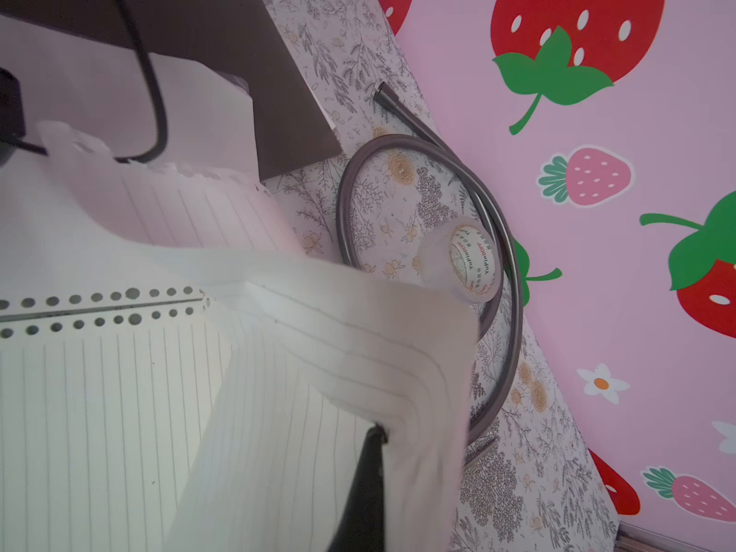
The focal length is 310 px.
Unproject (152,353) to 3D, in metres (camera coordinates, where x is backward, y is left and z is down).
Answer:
(-0.181, 0.120, 0.041)

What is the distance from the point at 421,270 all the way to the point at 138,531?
303 mm

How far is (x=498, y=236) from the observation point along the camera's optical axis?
1.466ft

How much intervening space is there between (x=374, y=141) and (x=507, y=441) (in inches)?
15.15

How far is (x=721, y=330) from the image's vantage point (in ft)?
1.062

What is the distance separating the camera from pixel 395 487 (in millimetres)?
71

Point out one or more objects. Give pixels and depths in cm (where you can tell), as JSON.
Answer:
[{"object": "lined page", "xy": [355, 344]}, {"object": "dark notebook", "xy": [260, 72], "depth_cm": 29.8}, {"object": "grey hose", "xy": [517, 313], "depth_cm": 43.0}]

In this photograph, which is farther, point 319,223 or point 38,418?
point 319,223

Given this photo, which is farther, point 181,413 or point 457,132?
point 457,132

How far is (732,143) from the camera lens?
0.870 feet

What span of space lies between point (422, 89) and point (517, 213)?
0.221 m

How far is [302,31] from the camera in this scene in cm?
35.5

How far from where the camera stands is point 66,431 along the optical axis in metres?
0.164

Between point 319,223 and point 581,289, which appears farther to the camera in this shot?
point 581,289

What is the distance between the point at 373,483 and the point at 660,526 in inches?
27.09

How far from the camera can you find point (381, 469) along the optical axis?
7.5cm

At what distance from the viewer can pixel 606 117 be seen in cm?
32.3

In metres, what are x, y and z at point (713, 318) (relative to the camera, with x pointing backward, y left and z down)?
(-0.325, -0.390, 0.044)
